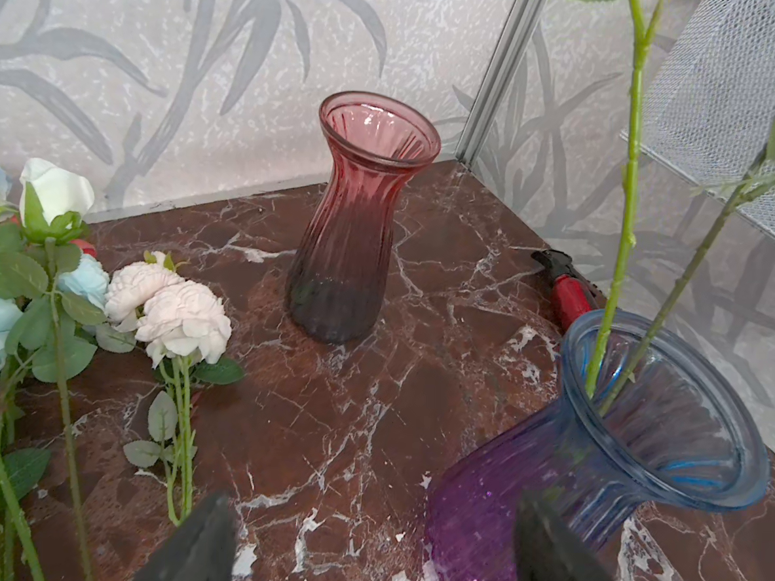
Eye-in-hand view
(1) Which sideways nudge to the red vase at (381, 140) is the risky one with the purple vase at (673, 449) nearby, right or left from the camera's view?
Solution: right
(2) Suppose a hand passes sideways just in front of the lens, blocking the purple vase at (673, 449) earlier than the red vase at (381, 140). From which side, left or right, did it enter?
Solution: right
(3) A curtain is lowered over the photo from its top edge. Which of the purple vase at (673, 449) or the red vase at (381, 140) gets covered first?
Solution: the red vase
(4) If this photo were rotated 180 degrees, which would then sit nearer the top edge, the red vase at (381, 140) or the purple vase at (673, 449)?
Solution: the purple vase
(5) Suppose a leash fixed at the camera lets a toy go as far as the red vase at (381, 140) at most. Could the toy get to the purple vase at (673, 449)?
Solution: yes
